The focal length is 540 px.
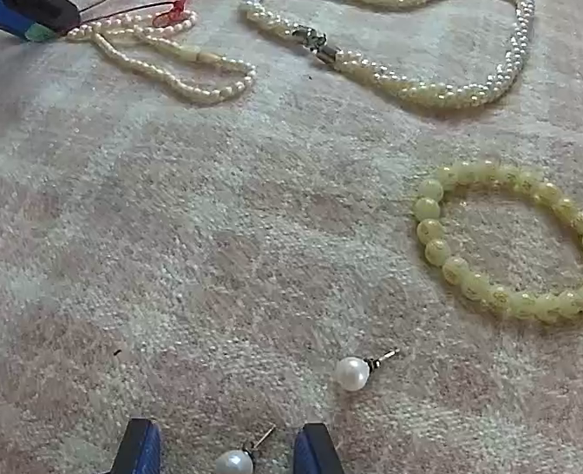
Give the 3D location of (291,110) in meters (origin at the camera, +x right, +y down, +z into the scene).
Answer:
(0.001, -0.045, 0.188)

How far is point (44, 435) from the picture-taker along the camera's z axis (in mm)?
120

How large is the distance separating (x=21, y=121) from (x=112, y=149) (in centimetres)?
5.1

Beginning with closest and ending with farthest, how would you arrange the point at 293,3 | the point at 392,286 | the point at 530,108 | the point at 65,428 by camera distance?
the point at 65,428, the point at 392,286, the point at 530,108, the point at 293,3

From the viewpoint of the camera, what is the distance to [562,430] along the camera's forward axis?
0.12 meters

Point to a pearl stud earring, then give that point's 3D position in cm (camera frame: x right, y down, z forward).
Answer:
(232, 465), at (-1.3, 5.2, 11.4)

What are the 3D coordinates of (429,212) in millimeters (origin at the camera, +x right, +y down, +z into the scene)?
(41, -8, 157)

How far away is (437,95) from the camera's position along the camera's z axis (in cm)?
18.8

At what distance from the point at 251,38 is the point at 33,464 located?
183 millimetres

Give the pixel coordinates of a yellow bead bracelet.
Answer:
[514, 237]

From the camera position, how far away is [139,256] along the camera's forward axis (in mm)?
152

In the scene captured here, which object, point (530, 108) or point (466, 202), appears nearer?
point (466, 202)

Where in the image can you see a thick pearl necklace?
[432,91]

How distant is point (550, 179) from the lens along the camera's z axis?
16.9cm

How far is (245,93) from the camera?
0.20 metres

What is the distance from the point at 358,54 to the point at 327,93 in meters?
0.03

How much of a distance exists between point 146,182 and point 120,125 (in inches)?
1.34

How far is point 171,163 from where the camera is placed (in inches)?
6.85

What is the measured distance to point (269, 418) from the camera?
0.12 meters

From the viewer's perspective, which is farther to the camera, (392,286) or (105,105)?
(105,105)
